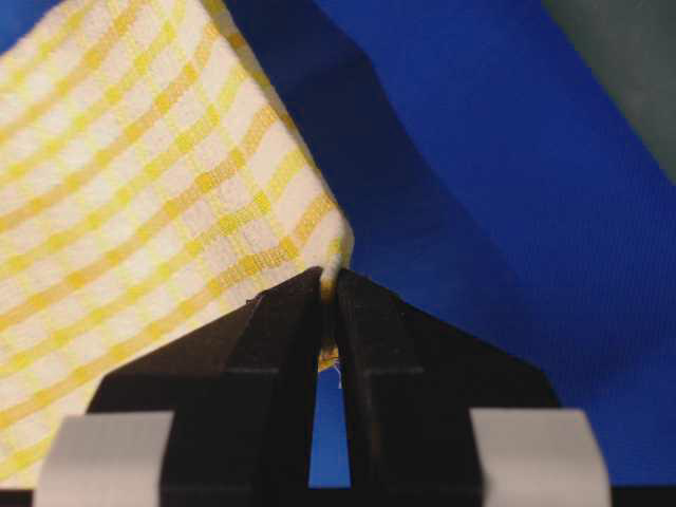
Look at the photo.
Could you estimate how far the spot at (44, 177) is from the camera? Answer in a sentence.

The estimated depth of the spot at (44, 177) from the camera is 21.4 cm.

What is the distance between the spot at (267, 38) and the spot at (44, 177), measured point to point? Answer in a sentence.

The actual distance between the spot at (267, 38) and the spot at (44, 177) is close to 8.4 cm.

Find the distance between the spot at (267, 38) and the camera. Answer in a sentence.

The spot at (267, 38) appears at a camera distance of 22.7 cm.

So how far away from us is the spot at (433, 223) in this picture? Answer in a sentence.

The depth of the spot at (433, 223) is 21.1 cm.

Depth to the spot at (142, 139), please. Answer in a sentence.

The estimated depth of the spot at (142, 139) from the camera is 21.0 cm.

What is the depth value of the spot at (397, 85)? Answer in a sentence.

The distance from the camera to the spot at (397, 85) is 21.9 cm.

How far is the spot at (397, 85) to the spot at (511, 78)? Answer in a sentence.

The straight-line distance between the spot at (397, 85) and the spot at (511, 78) is 3.6 cm.

